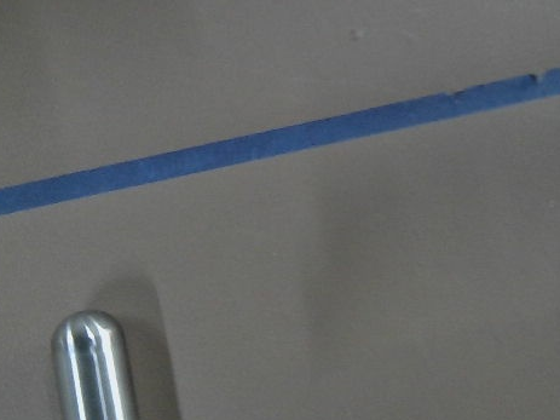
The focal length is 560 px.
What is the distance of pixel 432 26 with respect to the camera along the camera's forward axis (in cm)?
20.6

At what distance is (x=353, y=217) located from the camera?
0.204 meters

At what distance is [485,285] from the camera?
199 millimetres

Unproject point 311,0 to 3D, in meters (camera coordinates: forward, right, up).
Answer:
(0.209, 0.012, 0.077)

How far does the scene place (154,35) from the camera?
21.3 cm

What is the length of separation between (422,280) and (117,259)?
11.2cm

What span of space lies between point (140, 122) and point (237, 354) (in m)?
0.092

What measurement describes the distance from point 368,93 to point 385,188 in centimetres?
3.5

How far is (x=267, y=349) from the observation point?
203 millimetres

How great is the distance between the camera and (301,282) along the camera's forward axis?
0.203 meters

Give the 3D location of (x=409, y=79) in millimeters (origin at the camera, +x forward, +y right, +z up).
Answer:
(205, 47, 47)

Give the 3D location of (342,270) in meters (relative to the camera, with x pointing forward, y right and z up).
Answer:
(0.203, 0.023, -0.022)

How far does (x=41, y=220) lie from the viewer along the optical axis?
21.2cm

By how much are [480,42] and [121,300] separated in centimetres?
16.1

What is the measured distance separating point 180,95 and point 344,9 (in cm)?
6.8

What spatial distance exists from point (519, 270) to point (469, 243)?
20 mm

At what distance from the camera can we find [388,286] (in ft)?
0.660

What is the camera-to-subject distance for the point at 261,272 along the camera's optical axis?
0.205 metres
